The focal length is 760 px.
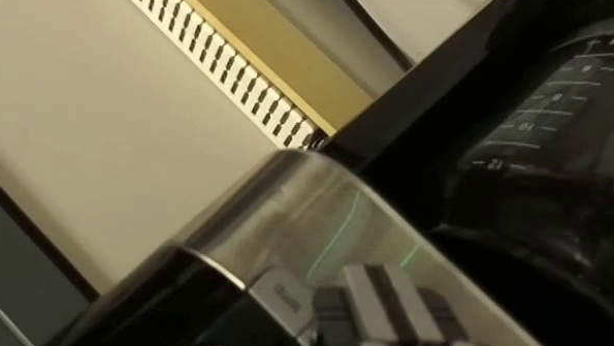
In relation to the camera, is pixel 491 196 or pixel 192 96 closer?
pixel 491 196

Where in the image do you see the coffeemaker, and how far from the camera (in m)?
(285, 211), 0.193 m

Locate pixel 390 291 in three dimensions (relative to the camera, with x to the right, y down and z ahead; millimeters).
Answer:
(17, 24, 155)

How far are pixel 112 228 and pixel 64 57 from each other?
0.160 metres

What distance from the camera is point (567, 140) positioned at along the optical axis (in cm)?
25.9

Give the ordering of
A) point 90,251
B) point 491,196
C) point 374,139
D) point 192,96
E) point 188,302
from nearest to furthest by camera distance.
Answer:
1. point 188,302
2. point 491,196
3. point 374,139
4. point 90,251
5. point 192,96

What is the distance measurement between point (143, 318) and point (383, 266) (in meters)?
0.058

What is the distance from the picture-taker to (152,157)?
616 millimetres

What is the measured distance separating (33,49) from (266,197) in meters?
0.492

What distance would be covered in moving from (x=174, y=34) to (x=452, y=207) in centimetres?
44.4

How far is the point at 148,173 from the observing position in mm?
608

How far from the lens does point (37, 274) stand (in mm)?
536

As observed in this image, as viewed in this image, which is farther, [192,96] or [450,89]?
[192,96]

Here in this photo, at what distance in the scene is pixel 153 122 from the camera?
631 millimetres

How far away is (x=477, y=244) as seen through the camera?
23.8 centimetres

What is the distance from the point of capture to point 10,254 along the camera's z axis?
21.10 inches

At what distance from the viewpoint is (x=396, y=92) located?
303 mm

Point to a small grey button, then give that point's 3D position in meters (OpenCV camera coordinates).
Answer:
(283,300), at (-0.006, 0.030, 0.176)

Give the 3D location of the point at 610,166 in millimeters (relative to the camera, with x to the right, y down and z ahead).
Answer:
(95, -1, 252)
